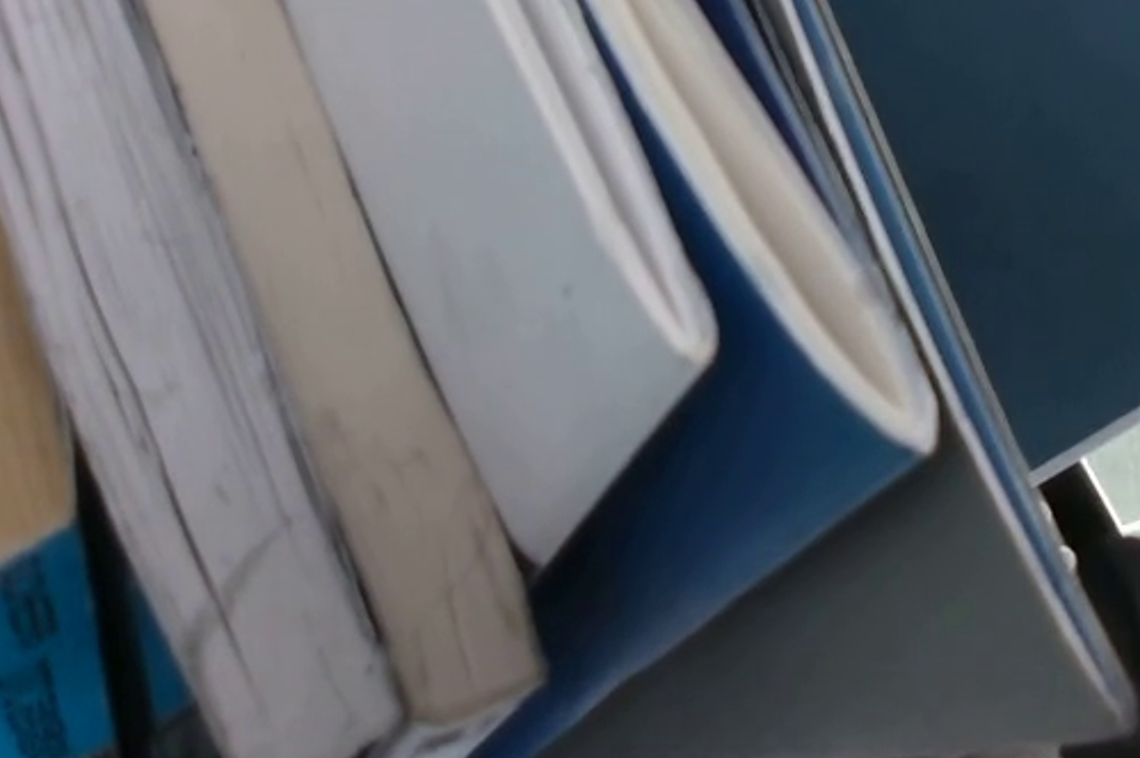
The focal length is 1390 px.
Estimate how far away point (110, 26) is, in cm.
13.6
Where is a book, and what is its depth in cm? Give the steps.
Pixel: (151, 339)
Endpoints: (25, 287), (218, 216)
Apparent size = sqrt((218 - 25)**2 + (287 - 216)**2) = 206 px
Actual size ~ 1.8 cm
Depth = focal length * actual size / apparent size = 1390 * 1.8 / 206 = 12.1 cm
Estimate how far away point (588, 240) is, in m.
0.093
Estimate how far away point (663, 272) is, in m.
0.089
